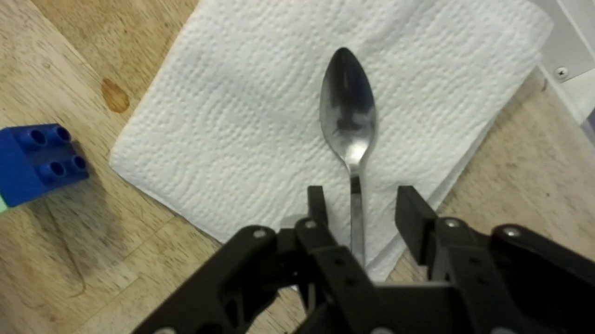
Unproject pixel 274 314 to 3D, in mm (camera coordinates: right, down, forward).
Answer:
(-14, 83, 193)

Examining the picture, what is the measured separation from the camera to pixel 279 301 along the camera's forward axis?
0.19m

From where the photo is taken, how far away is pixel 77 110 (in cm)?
17.5

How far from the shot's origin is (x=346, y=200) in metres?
0.18

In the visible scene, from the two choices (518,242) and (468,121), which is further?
(468,121)

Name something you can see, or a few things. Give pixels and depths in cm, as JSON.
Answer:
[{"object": "blue block", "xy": [42, 163], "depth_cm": 15.7}, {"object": "metal spoon", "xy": [348, 111], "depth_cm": 15.8}, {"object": "folded white paper towel", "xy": [223, 116], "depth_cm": 17.1}, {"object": "grained wooden worktop", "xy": [140, 268], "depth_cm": 19.3}]

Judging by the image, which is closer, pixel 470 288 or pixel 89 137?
pixel 470 288

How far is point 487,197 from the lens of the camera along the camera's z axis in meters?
0.17

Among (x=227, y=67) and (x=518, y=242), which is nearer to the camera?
(x=518, y=242)

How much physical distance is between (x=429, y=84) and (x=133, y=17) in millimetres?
145

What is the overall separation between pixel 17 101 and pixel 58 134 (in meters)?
0.03

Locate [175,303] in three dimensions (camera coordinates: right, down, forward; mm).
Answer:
(-32, 34, 87)

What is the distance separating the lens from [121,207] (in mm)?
186

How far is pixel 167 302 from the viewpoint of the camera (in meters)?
0.09

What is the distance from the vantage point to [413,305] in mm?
88

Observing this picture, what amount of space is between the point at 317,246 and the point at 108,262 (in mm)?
145

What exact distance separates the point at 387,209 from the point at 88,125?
0.16 metres

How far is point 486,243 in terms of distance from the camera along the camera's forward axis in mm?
121
